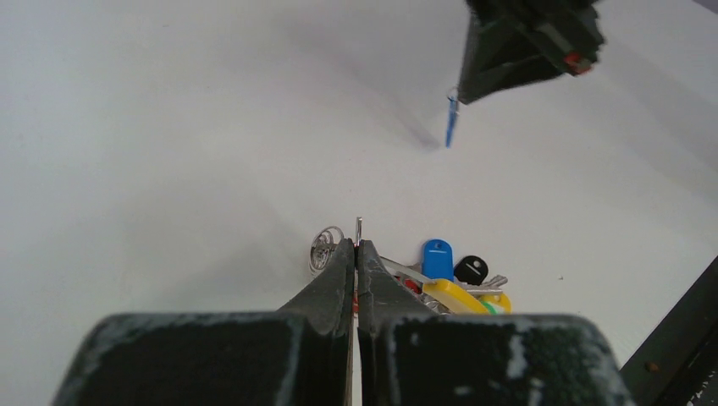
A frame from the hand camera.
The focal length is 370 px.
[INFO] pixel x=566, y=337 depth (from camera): 3.2 centimeters
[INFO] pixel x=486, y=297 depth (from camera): 26.7 centimeters
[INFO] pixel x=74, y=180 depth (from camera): 29.8 centimeters
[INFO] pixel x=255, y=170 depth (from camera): 31.8 centimeters
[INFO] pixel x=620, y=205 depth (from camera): 33.1 centimeters
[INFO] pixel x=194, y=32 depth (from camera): 40.4 centimeters
